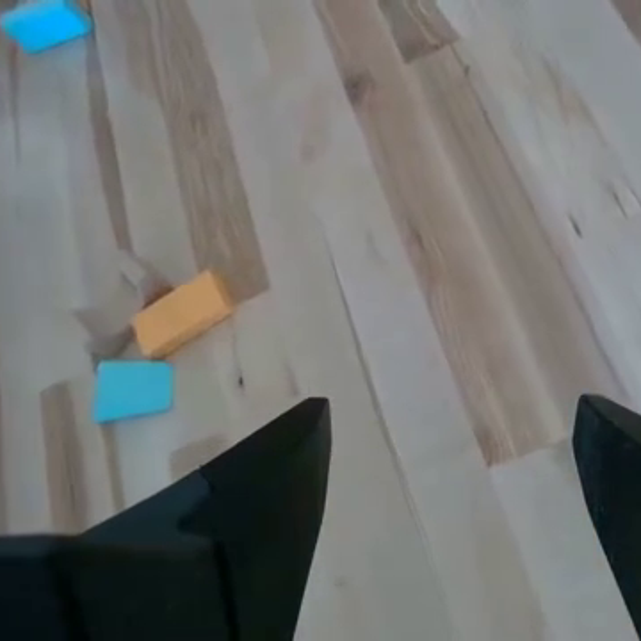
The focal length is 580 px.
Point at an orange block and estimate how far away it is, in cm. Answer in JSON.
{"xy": [193, 308], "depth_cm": 35.4}
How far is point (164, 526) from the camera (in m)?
0.060
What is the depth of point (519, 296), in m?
0.319
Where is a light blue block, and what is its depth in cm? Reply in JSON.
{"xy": [134, 381], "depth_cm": 34.8}
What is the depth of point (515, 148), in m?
0.345
